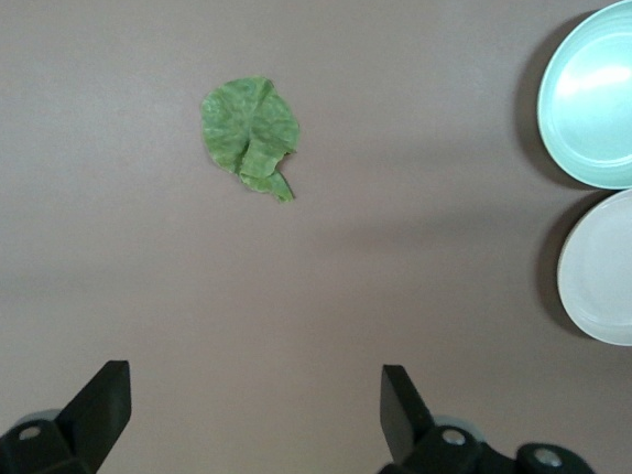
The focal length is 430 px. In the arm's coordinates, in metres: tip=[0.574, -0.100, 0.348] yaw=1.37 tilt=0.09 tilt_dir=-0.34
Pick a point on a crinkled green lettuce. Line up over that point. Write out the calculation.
Crinkled green lettuce: at (249, 125)
Going straight down, the gripper lands at: (278, 224)
Error right in the image ≈ -0.031 m
Error up in the image ≈ 0.116 m
Image right, in the arm's axes = (cos(yaw), sin(yaw)) = (cos(1.37), sin(1.37)) = (0.199, 0.980)
Image up, in the arm's axes = (-sin(yaw), cos(yaw)) = (-0.980, 0.199)
Move = error right · image right + error up · image up = -0.031 · (0.199, 0.980) + 0.116 · (-0.980, 0.199) = (-0.120, -0.007) m
New position = tip + move = (0.574, -0.100) + (-0.120, -0.007) = (0.454, -0.107) m
Distance to move = √((-0.120)² + (-0.007)²) = 0.120 m
Lined up before the move (within 0.02 m)? 0.120 ≥ 0.02, so no
